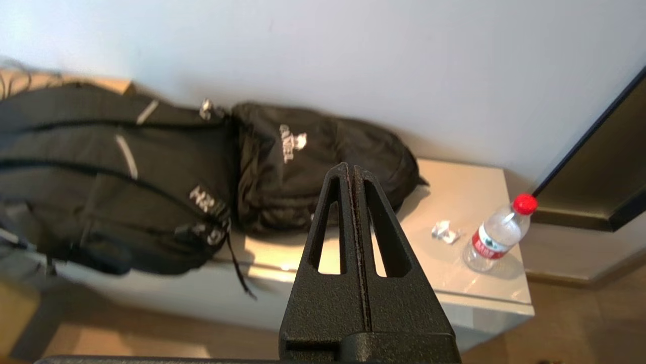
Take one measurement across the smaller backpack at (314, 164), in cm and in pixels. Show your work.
True size ≈ 36.3 cm
Edges: (240, 170), (414, 158)
Size in the image = √((414 − 240)² + (170 − 158)²) = 174 px
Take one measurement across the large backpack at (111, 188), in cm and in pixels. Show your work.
True size ≈ 30.6 cm
Edges: (100, 271), (125, 96)
Size in the image = √((125 − 100)² + (271 − 96)²) = 177 px
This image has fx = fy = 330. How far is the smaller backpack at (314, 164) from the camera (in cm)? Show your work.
Distance from the camera = focal length × true size / size in the image = 330 × 36.3 / 174 = 68.8 cm
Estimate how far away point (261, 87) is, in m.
0.711
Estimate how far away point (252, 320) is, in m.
0.966
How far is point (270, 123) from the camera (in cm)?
68.0
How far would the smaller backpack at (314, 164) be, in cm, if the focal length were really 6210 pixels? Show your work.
Distance from the camera = focal length × true size / size in the image = 6210 × 36.3 / 174 = 1295.5 cm
